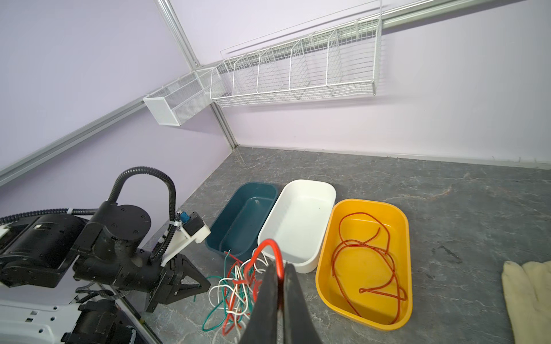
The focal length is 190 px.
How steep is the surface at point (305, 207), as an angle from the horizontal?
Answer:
approximately 3°
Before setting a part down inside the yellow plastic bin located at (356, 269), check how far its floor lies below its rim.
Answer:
approximately 62 mm
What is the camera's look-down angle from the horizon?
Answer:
approximately 37°
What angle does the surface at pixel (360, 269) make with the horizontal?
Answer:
approximately 1°
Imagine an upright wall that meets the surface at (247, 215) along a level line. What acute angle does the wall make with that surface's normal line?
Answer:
approximately 2°
